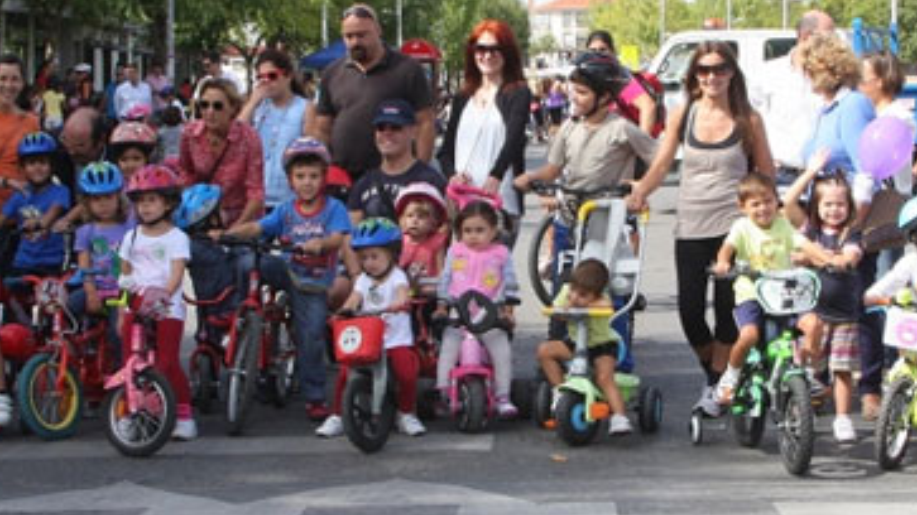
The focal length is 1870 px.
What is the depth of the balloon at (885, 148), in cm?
904.7
